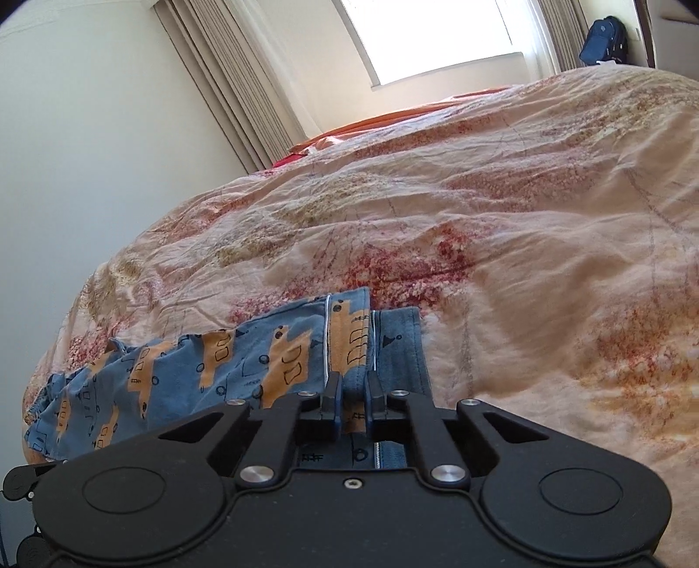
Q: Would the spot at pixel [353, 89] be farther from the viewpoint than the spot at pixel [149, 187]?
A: Yes
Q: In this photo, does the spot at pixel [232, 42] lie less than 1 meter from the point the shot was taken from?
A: No
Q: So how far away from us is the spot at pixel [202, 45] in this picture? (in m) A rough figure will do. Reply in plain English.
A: The range from the camera to the spot at pixel [202, 45] is 1.9 meters.
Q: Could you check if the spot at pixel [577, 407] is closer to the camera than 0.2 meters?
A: Yes
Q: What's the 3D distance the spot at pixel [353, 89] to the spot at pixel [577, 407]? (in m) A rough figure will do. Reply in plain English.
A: The 3D distance between the spot at pixel [353, 89] and the spot at pixel [577, 407] comes to 2.7 meters.
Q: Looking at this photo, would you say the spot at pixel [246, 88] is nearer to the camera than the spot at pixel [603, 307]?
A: No
